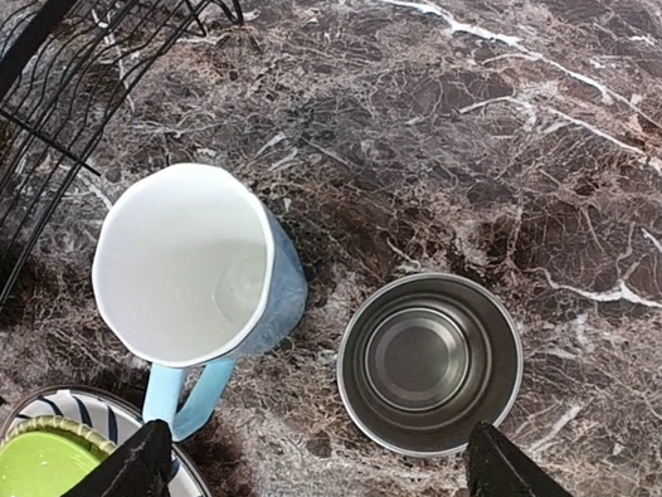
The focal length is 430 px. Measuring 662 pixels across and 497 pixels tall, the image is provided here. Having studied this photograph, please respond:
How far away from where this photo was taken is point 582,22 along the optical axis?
28.6 centimetres

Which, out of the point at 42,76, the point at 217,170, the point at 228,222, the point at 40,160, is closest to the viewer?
the point at 217,170

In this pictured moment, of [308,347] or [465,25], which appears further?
[465,25]

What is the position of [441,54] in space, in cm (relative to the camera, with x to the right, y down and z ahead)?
(8.3, -14.4, 29.3)

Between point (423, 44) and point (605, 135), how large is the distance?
0.153 meters

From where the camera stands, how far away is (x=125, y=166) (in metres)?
0.305

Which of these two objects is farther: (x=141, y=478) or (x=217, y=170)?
(x=217, y=170)

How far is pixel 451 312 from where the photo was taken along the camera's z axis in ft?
0.819

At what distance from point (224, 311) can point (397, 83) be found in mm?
196

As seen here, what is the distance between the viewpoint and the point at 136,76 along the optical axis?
1.067ft

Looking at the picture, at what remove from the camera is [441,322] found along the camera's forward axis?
0.252 m

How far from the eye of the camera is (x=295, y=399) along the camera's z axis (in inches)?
9.93

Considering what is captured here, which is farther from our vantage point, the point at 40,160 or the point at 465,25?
the point at 40,160

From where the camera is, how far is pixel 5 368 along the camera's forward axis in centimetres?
28.1

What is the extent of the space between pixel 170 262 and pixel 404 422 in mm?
148

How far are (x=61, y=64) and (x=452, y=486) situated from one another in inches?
19.23

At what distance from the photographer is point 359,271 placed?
26.5cm

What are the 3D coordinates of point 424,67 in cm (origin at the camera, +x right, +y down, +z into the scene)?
(6.9, -13.2, 29.2)

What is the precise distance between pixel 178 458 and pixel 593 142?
0.339 m

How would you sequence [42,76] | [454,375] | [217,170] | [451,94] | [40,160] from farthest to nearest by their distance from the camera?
[42,76]
[40,160]
[451,94]
[454,375]
[217,170]

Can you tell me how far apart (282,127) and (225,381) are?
0.175m

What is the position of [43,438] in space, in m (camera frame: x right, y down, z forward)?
(-0.178, 0.121, 0.210)

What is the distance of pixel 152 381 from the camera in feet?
0.534
